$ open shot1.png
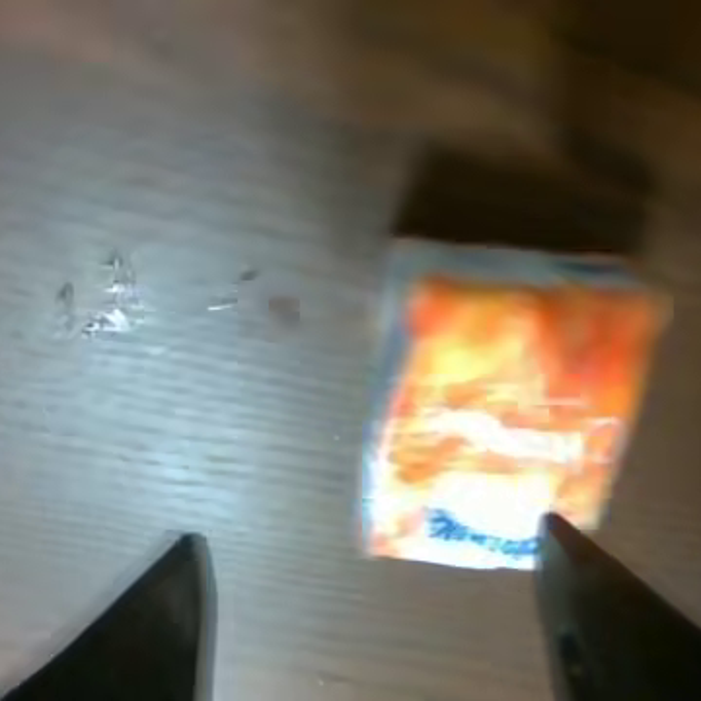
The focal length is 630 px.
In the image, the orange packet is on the right.
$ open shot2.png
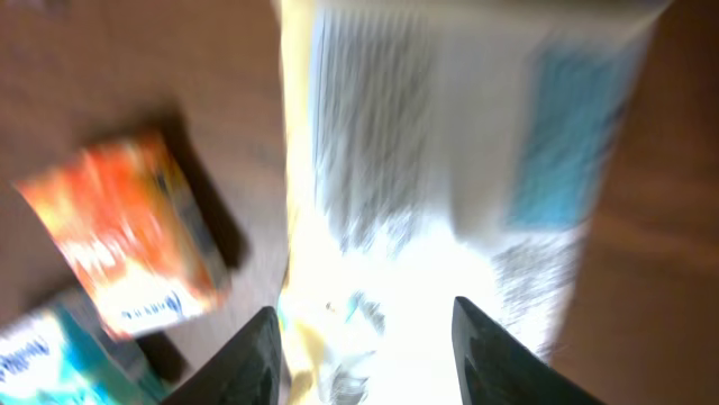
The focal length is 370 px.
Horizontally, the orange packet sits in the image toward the left.
